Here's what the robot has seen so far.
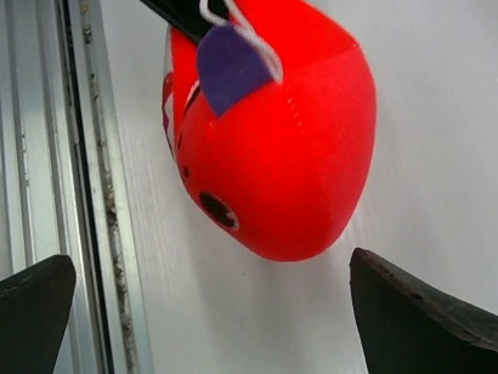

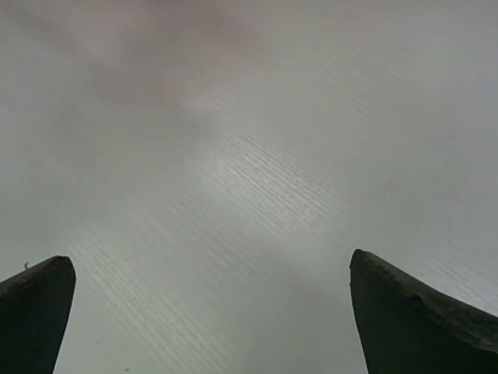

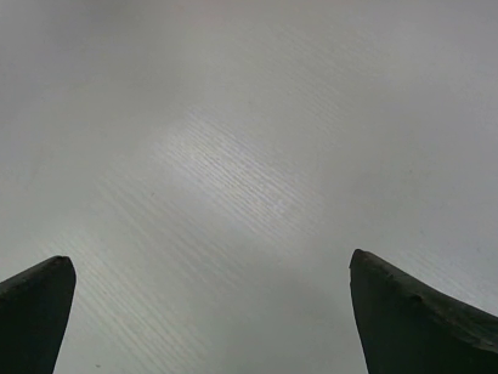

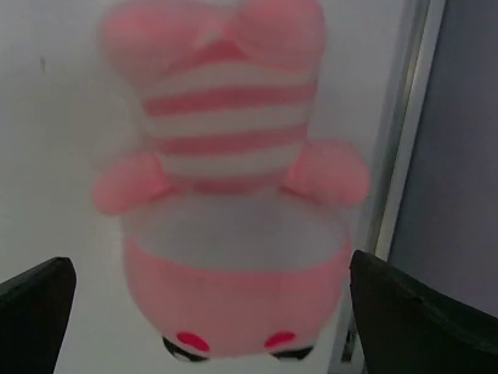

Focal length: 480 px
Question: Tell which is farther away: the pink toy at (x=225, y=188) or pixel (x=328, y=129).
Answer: pixel (x=328, y=129)

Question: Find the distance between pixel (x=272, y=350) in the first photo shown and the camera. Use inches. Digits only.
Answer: 13.1

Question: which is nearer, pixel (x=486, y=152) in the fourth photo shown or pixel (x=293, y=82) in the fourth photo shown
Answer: pixel (x=293, y=82) in the fourth photo shown

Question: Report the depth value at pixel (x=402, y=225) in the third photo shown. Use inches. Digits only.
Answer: 11.8

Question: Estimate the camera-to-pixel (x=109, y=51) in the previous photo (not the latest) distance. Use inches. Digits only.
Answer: 14.6

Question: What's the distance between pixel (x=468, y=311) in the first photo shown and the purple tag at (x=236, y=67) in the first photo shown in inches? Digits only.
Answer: 4.9

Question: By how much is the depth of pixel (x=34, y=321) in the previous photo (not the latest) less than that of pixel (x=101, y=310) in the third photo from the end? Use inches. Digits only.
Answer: 8.9

